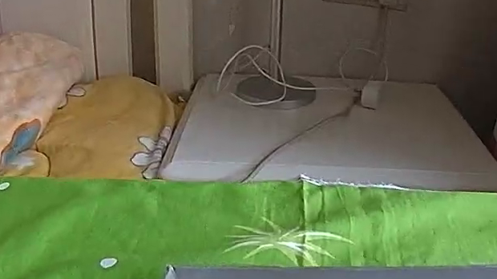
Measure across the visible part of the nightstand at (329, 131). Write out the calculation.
Real size ≈ 51.4 cm
Opposite edges: (179, 126), (477, 137)
Size in the image = √((477 − 179)² + (137 − 126)²) = 298 px
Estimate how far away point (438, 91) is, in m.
1.001
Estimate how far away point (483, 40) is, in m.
0.978
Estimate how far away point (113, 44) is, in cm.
93.4
